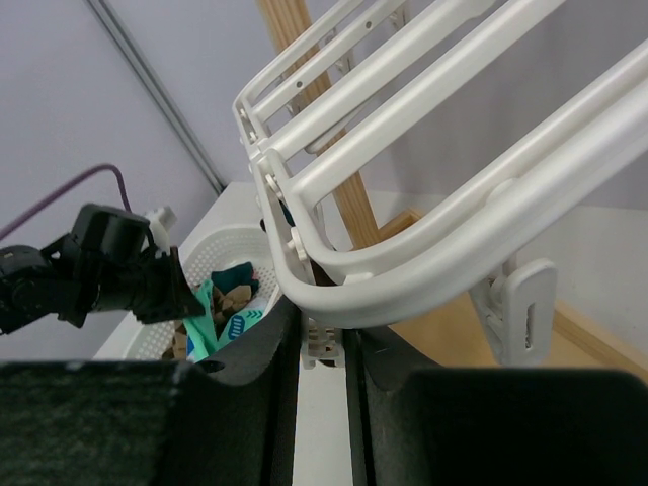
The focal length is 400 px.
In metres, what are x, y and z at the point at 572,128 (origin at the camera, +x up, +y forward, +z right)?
(0.030, 0.100, 0.062)

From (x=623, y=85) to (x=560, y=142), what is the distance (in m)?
0.020

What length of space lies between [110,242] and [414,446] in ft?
1.451

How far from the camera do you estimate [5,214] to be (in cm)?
69.2

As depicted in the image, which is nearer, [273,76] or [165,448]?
[165,448]

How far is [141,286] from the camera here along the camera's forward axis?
47.2 centimetres

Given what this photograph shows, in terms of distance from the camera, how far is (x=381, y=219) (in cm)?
79.0

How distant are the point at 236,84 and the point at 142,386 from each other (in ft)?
2.781

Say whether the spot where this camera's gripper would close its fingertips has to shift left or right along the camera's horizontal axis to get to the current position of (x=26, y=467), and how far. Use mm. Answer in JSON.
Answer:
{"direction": "left", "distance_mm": 21}

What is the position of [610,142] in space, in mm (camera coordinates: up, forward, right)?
(23, 88, 63)

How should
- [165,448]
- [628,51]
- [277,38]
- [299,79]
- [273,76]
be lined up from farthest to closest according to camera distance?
[628,51], [277,38], [273,76], [299,79], [165,448]

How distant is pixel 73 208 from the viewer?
0.792 meters

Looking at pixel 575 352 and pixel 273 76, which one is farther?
pixel 575 352

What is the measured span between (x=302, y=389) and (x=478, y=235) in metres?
0.565

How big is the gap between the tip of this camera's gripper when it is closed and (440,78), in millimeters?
101

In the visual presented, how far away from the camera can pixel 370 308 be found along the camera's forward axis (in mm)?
94

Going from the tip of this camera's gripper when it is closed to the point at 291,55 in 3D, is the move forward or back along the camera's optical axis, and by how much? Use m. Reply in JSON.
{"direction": "forward", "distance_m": 0.208}

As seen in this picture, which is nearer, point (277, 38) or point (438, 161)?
point (277, 38)

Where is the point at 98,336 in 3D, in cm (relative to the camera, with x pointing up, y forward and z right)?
(-19.9, 86.4, -50.6)

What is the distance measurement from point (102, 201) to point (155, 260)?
45.8cm

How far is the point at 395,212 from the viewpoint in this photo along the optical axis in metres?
0.789

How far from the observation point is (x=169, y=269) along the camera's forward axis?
1.661 feet

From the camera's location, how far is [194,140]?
3.237ft

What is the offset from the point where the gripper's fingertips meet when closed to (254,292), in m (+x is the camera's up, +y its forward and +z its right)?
(-0.070, 0.601, -0.139)

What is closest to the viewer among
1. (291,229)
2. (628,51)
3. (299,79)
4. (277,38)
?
(291,229)

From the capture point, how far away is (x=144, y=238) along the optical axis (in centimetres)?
45.0

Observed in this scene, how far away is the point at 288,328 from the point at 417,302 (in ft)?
0.108
